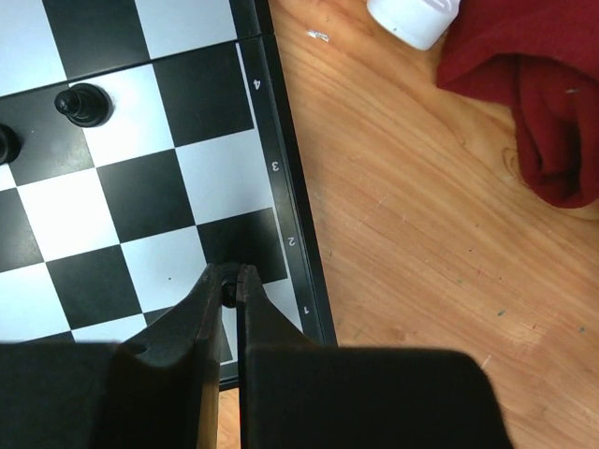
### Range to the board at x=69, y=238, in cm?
Looks like 15.9 cm.

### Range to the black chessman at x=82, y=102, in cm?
Looks like 13.7 cm.

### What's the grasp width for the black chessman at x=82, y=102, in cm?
Around 1.9 cm, I'd say.

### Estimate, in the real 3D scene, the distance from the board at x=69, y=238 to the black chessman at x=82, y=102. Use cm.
Best guess: 5.4 cm.

